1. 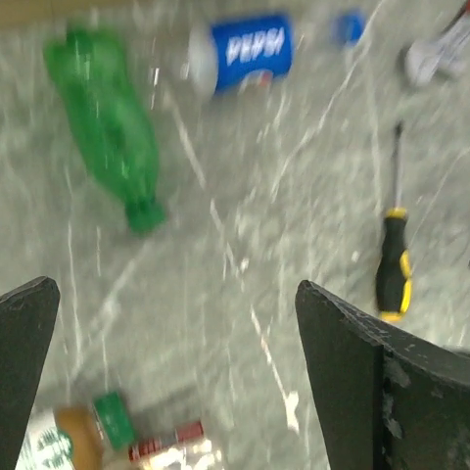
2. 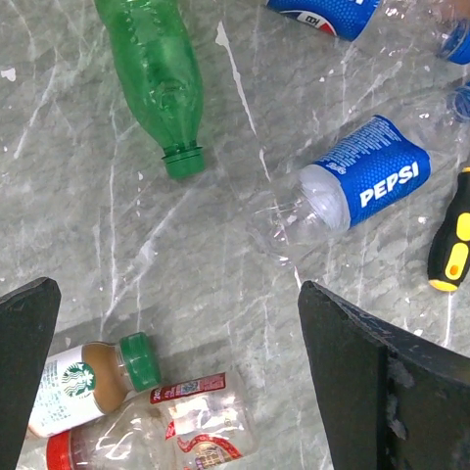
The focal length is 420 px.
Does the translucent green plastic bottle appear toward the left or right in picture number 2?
left
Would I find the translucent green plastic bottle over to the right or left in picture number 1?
left
